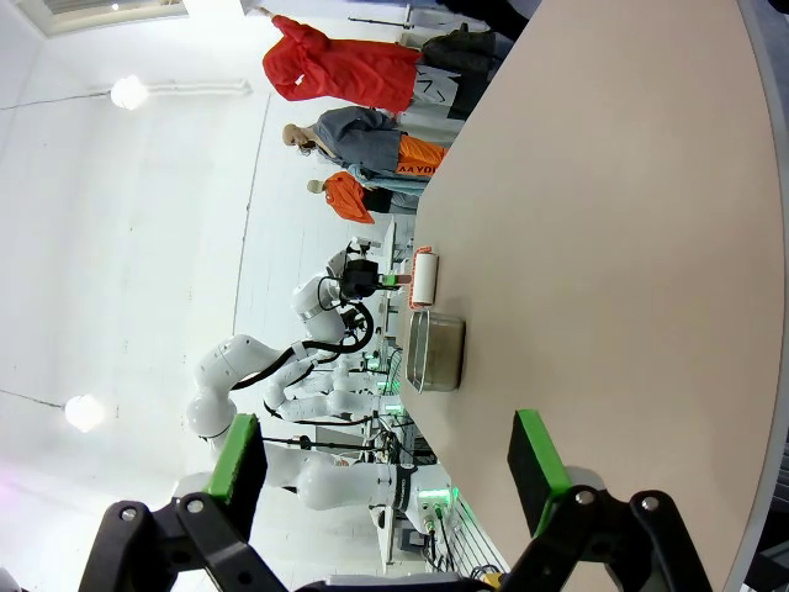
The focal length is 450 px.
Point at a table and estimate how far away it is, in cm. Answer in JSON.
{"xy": [617, 246], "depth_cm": 27.5}
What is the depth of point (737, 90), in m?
0.157
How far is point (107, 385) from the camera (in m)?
3.979
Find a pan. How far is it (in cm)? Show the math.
Pixel: (438, 350)
Endpoints: (432, 391), (438, 312)
Apparent size = √((438 − 432)² + (391 − 312)²) = 79 px
Physical size ≈ 11.3 cm
Distance from the camera = focal length × physical size / apparent size = 450 × 11.3 / 79 = 64.4 cm
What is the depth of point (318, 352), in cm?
112.1
